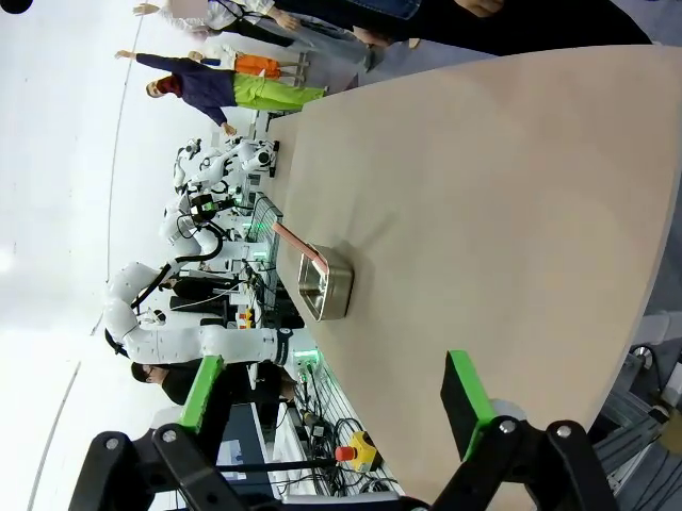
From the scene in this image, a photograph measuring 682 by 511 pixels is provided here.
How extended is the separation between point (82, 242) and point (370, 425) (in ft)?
18.50

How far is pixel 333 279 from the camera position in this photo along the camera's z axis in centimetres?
70.8

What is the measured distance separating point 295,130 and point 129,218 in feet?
12.66

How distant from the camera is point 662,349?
2.609 feet

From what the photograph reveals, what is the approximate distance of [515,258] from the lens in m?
0.37

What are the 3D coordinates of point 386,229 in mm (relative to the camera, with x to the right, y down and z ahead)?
(73, -55, 637)

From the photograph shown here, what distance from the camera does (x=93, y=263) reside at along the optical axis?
4849 millimetres

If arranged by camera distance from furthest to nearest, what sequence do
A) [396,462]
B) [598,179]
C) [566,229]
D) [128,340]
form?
[128,340] → [396,462] → [566,229] → [598,179]

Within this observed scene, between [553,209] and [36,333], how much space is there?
6382mm

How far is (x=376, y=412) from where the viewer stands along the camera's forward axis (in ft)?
1.98

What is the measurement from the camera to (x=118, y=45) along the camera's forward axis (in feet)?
13.39

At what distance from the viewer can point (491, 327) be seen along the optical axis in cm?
39.3

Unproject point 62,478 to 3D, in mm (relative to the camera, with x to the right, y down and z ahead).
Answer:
(-2489, 1925, 2381)

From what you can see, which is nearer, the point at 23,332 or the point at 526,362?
the point at 526,362

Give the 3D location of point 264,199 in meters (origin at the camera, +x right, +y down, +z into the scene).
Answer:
(-0.588, -0.478, 2.876)

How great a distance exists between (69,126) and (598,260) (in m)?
5.92

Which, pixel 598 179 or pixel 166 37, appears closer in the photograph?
pixel 598 179

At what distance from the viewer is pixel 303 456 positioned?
1246 millimetres

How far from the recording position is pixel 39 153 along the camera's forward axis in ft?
13.47

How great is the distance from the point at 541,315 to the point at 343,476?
91.2 cm

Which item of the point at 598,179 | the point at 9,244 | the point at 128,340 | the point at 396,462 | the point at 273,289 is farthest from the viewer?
the point at 9,244

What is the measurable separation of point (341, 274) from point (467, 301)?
1.053 feet

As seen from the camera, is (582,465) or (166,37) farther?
(166,37)
